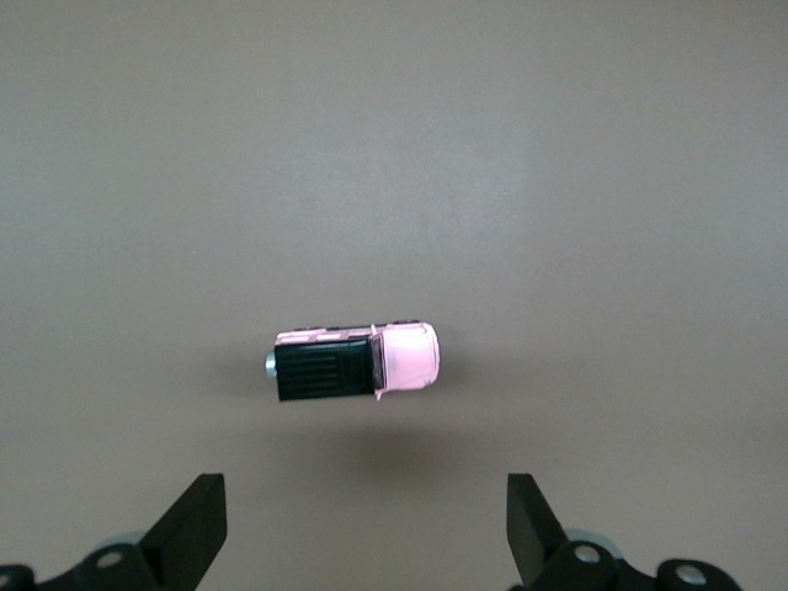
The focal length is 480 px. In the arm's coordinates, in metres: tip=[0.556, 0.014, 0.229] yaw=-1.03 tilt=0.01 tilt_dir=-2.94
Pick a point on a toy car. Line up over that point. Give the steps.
Toy car: at (376, 360)
Where the gripper would land: (384, 361)
Error right in the picture: about -0.007 m
Error up in the picture: about 0.002 m
Picture right, in the arm's axes = (cos(yaw), sin(yaw)) = (cos(-1.03), sin(-1.03)) = (0.515, -0.857)
Picture up, in the arm's axes = (-sin(yaw), cos(yaw)) = (0.857, 0.515)
Move = error right * picture right + error up * picture up = -0.007 * (0.515, -0.857) + 0.002 * (0.857, 0.515) = (-0.002, 0.007) m
New position = tip + move = (0.556, 0.014) + (-0.002, 0.007) = (0.554, 0.021) m
Distance to move = sqrt((-0.002)^2 + 0.007^2) = 0.007 m
Lined up already (within 0.02 m)? 0.007 < 0.02, so yes
